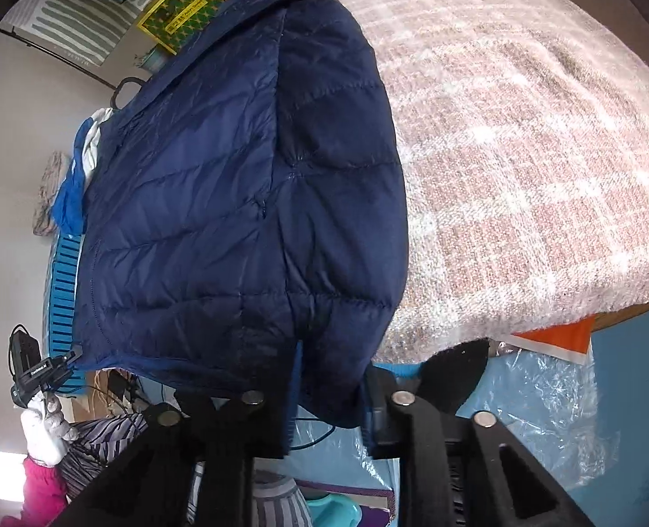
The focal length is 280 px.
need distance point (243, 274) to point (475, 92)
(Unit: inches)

Around 6.6 in, point to point.

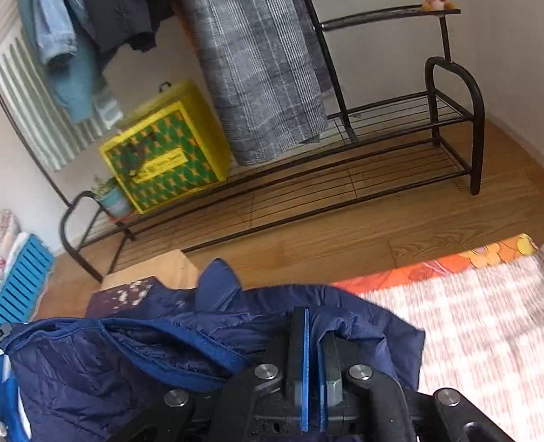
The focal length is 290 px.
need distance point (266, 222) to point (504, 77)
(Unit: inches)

Around 44.7 in, point to point.

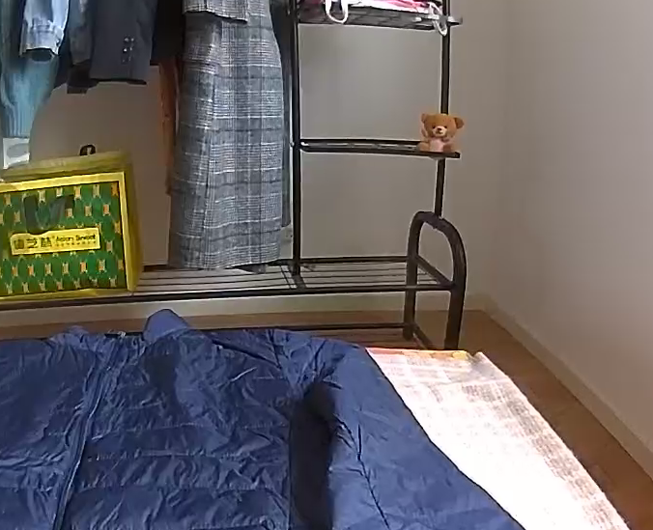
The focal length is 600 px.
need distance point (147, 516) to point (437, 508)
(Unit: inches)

Around 10.5 in, point to point.

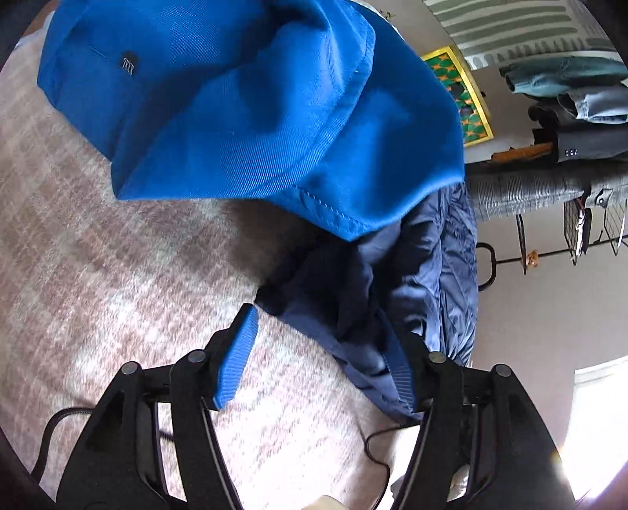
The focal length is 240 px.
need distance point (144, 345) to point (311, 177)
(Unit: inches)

Around 4.6 in, point to point.

